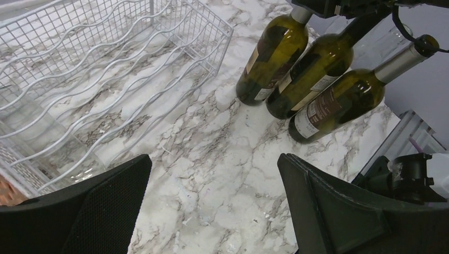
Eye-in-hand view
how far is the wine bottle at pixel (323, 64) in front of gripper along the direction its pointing Around 9.2 in
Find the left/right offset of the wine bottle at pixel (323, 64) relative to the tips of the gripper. Right: 6.5 in
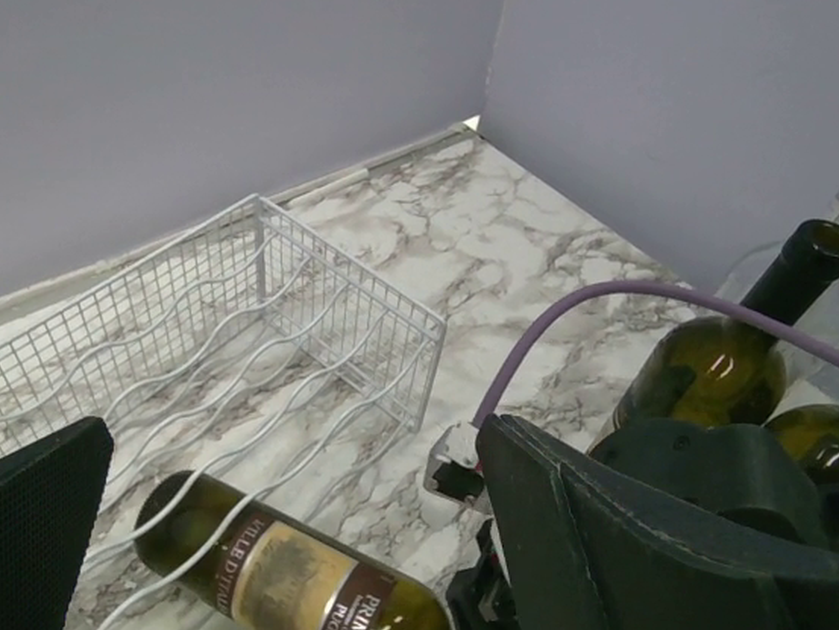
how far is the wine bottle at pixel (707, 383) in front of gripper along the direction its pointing Around 5.6 in
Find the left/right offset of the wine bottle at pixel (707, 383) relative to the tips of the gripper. Right: 9.0 in
